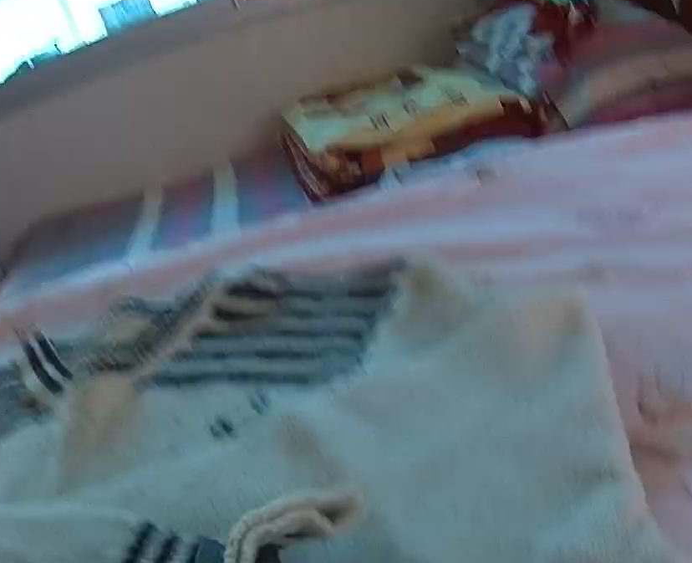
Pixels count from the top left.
| point (x=109, y=355) depth estimate (inches) | 13.0 |
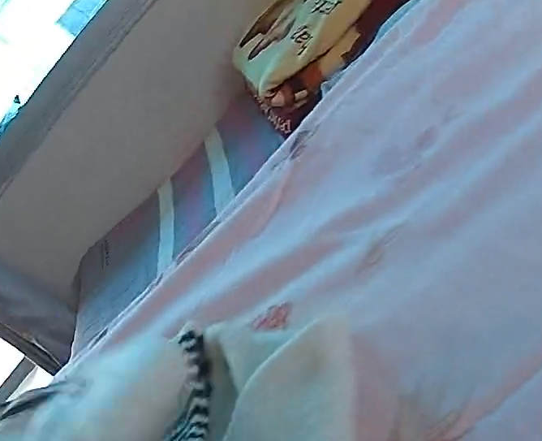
| point (x=521, y=379) depth estimate (inches) | 7.2 |
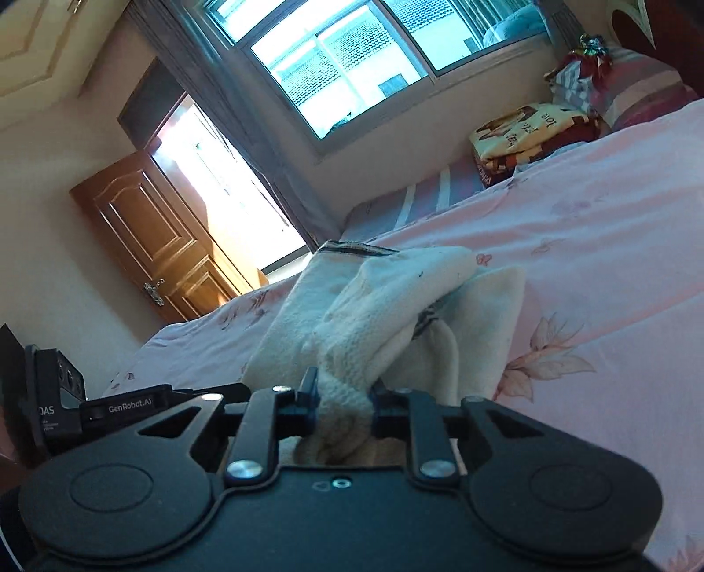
| point (x=426, y=88) depth estimate (inches) | 60.5 |
